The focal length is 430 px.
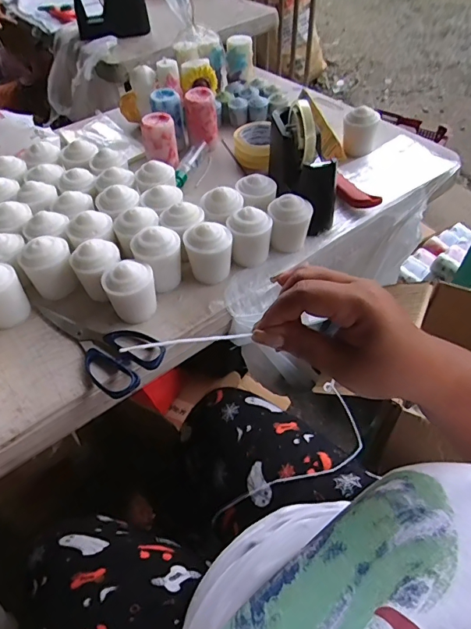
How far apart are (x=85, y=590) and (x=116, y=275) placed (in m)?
0.347

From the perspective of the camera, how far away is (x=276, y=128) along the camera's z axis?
0.629 m

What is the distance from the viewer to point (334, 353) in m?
0.262

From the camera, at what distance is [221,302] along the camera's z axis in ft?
1.751

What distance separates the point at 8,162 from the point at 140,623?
63.4cm

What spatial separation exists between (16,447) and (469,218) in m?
1.987

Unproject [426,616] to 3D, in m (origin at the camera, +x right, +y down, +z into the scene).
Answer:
(0.083, 0.131, 0.189)

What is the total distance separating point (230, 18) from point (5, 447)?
1419 millimetres

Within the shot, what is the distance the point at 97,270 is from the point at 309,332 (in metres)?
0.313

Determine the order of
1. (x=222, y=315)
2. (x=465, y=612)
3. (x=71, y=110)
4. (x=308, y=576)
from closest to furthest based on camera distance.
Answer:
(x=465, y=612) < (x=308, y=576) < (x=222, y=315) < (x=71, y=110)

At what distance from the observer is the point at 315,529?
334mm

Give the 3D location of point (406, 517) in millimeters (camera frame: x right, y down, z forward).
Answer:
(95, 113, 241)

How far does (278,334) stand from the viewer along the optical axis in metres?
0.273

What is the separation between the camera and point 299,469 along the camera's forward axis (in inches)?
20.22

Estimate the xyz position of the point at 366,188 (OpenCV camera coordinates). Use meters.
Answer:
(0.238, -0.229, 0.787)

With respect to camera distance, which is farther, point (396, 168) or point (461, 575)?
point (396, 168)

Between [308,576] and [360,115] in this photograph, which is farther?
[360,115]

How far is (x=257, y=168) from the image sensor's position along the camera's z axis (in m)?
0.731

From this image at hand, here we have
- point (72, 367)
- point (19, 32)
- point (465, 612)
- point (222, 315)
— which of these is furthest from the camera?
point (19, 32)

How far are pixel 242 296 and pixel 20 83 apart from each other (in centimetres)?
123.6

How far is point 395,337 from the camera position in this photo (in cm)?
25.5

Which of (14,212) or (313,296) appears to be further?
(14,212)

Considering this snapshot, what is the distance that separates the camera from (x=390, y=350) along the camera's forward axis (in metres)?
0.256
